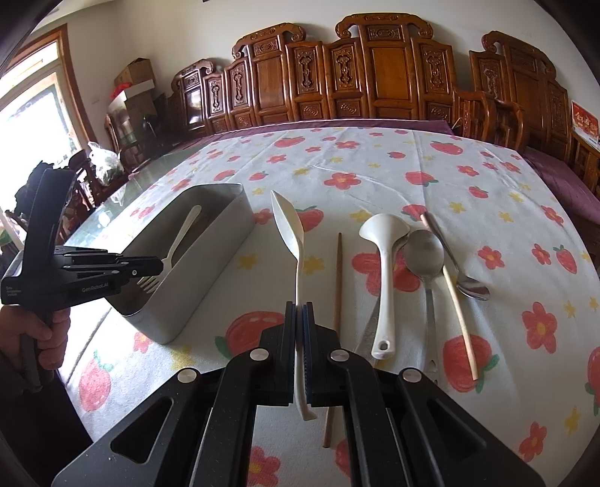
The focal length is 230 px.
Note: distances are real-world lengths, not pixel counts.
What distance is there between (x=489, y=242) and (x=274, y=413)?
0.275 meters

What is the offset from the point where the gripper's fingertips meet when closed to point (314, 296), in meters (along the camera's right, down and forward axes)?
(0.013, 0.002, 0.075)

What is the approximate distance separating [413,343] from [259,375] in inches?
5.19

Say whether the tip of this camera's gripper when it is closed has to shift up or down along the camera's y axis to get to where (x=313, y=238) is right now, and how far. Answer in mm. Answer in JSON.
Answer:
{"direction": "up", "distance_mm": 52}

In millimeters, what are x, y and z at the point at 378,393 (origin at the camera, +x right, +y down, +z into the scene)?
(24, 43, 59)

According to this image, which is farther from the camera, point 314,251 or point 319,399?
point 314,251

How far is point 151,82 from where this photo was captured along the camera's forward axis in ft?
4.223

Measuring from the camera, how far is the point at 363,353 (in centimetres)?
15.7

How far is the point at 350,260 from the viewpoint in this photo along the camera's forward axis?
22.5 cm

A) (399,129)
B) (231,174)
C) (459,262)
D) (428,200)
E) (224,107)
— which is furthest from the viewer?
(224,107)

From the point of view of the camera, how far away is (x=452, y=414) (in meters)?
0.045

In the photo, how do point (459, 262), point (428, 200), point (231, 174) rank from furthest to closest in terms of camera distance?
point (231, 174) → point (428, 200) → point (459, 262)

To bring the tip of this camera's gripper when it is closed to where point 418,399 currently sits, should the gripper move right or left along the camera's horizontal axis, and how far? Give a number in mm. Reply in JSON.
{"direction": "right", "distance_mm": 36}

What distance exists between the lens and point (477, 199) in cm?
25.3

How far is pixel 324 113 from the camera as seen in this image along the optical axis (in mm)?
1107

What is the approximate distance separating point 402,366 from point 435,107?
1.219m

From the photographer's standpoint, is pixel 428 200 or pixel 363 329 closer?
pixel 363 329

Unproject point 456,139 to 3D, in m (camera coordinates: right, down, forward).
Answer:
(0.394, -0.283, 0.426)

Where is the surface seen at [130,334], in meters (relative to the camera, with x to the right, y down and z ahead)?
(-0.195, 0.095, 0.203)

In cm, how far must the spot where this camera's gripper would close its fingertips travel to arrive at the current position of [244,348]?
8.0

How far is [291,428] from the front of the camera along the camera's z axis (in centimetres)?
12.5

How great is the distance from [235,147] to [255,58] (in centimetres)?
99.4

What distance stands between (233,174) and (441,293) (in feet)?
1.427

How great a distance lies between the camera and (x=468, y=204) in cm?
25.0

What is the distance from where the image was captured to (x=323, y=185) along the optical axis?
13.37 inches

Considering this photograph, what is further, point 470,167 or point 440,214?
point 470,167
